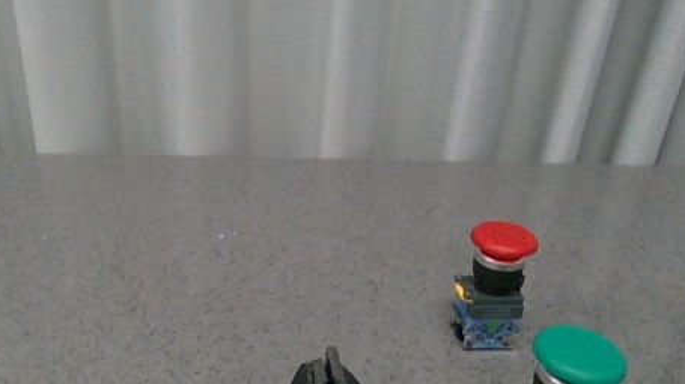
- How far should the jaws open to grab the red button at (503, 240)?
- 0.038m.
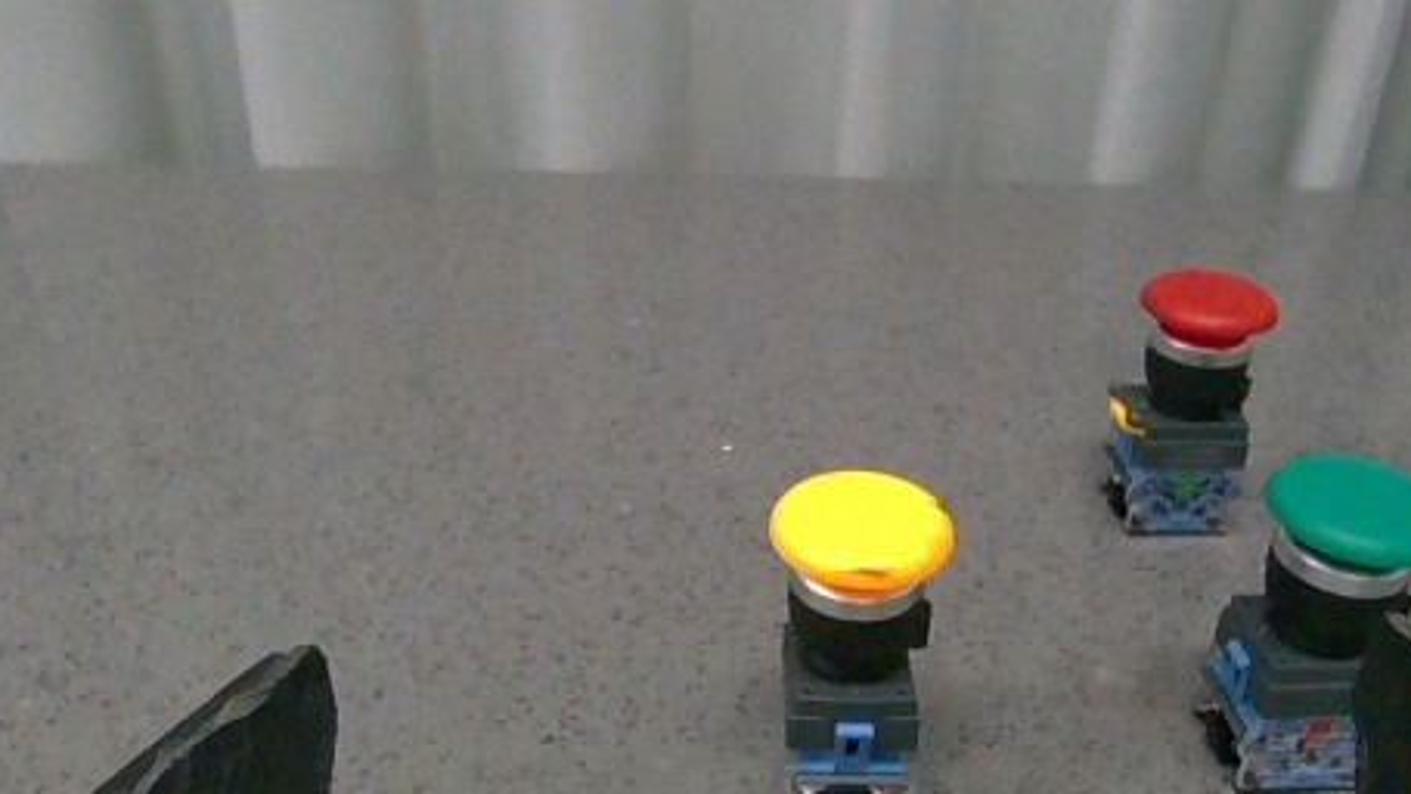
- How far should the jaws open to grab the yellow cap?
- 0.038m.
